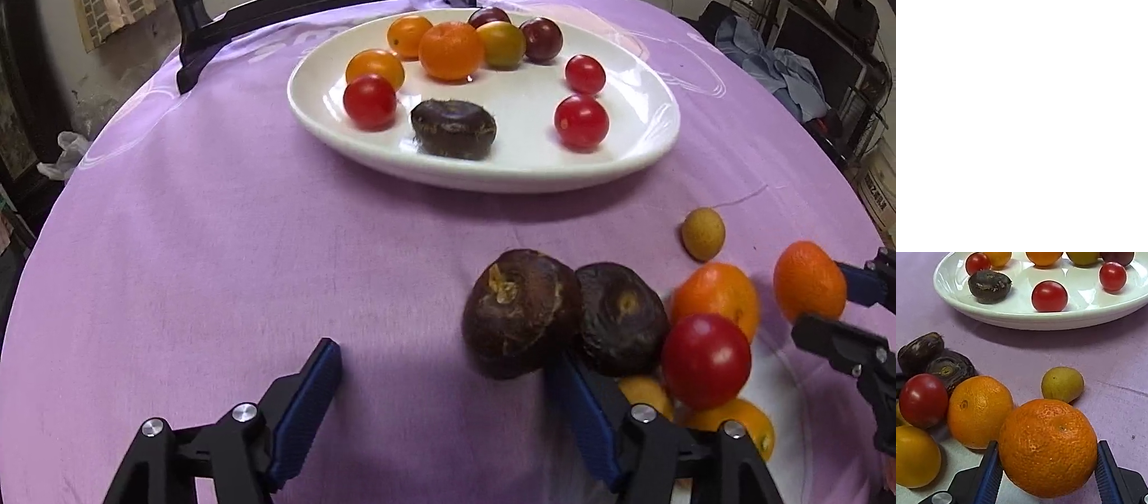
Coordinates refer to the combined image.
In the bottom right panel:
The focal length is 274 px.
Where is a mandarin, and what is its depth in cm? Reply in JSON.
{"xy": [1048, 448], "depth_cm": 10.4}
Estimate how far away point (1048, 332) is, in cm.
23.1
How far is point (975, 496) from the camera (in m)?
0.081
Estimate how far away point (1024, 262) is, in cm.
31.8
